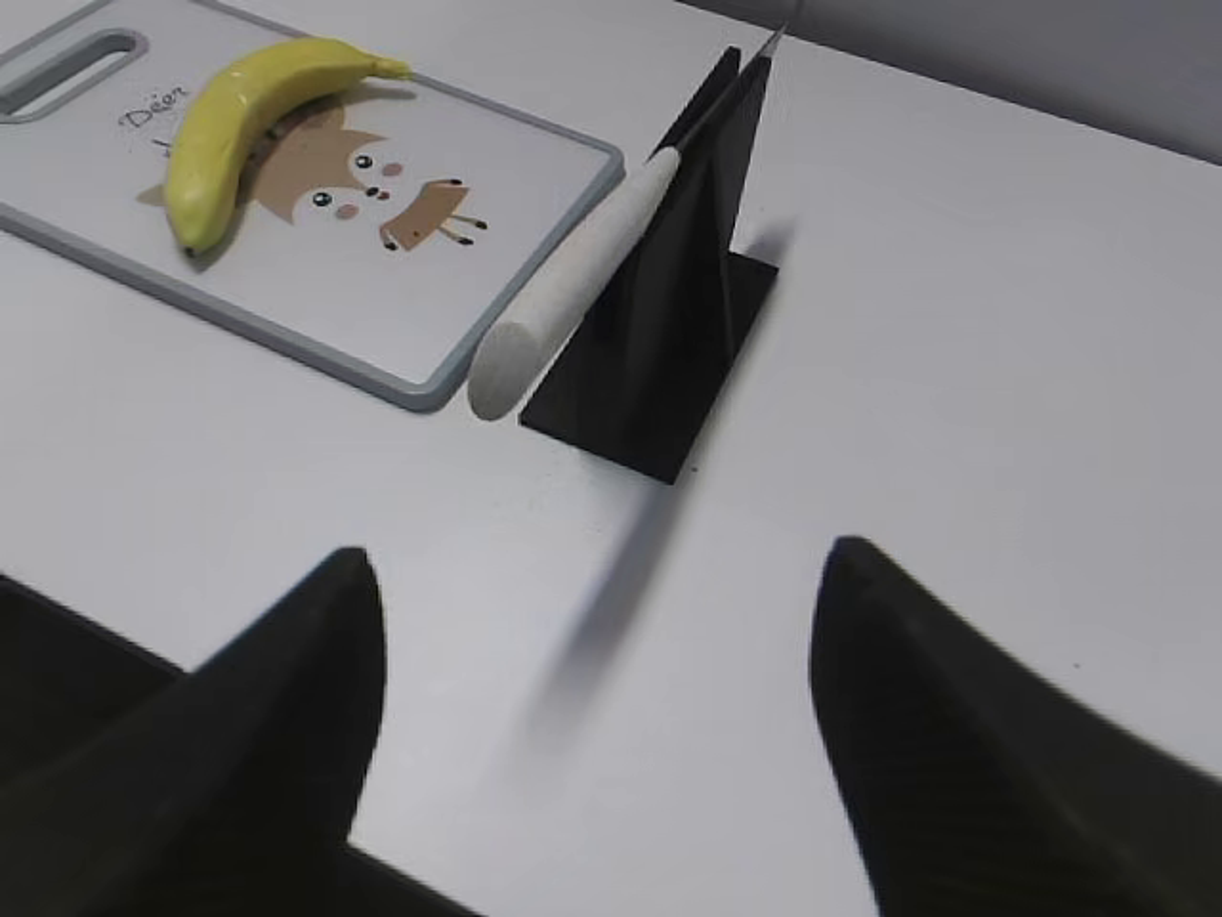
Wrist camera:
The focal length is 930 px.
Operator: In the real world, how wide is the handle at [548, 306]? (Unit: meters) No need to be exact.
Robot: 0.02 m.
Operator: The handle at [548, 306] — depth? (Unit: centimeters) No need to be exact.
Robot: 28 cm.
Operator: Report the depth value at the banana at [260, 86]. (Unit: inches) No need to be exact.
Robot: 21 in.
